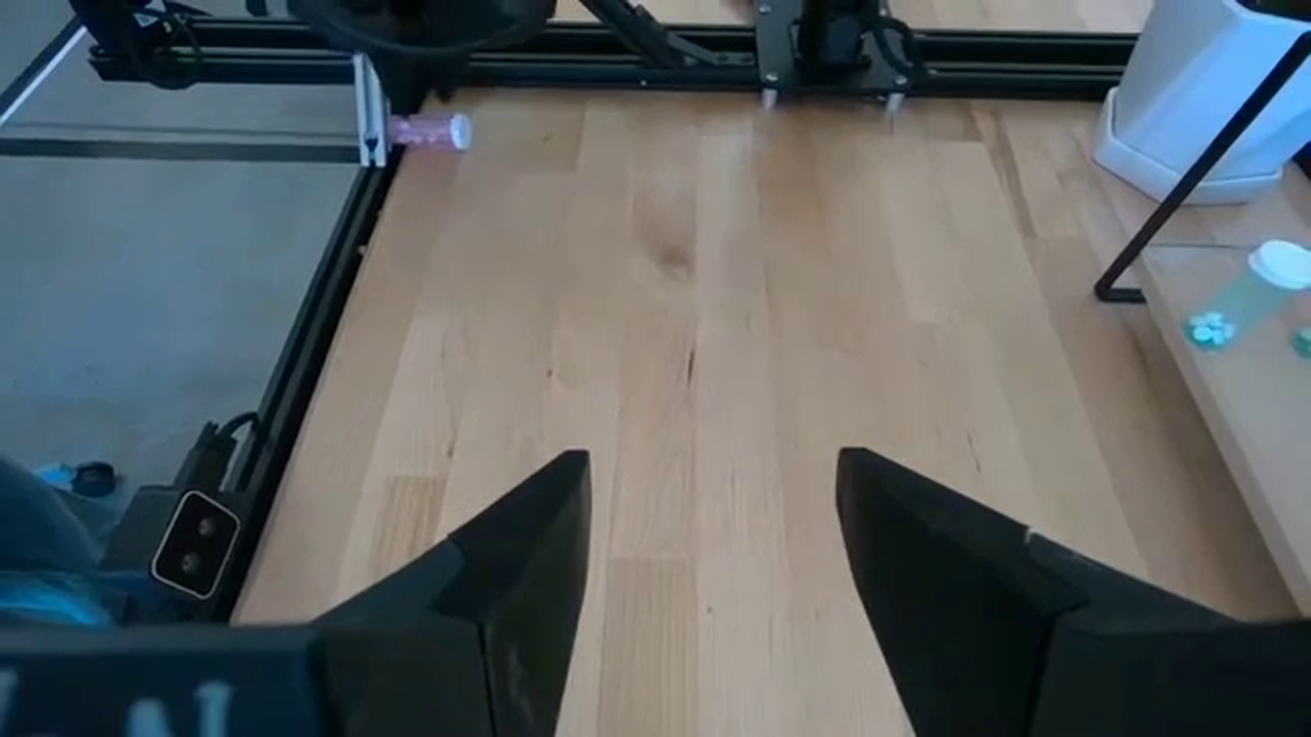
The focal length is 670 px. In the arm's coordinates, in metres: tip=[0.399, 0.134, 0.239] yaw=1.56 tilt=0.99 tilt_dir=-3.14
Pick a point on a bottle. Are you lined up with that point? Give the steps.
Bottle: pixel (1273, 279)
Where the gripper would land if lowered straight down: (689, 713)
Offset right in the image ≈ 0.290 m
Offset up in the image ≈ 0.172 m
Image right, in the arm's axes = (cos(yaw), sin(yaw)) = (cos(1.56), sin(1.56)) = (0.011, 1.000)
Image up, in the arm's axes = (-sin(yaw), cos(yaw)) = (-1.000, 0.011)
Move = offset right · image right + offset up · image up = 0.290 · (0.011, 1.000) + 0.172 · (-1.000, 0.011) = (-0.169, 0.292) m
New position = tip + move = (0.399, 0.134) + (-0.169, 0.292) = (0.230, 0.426) m
Length of the move = √((-0.169)² + 0.292²) = 0.337 m
Lined up (within 0.02 m)? 0.337 ≥ 0.02, so no
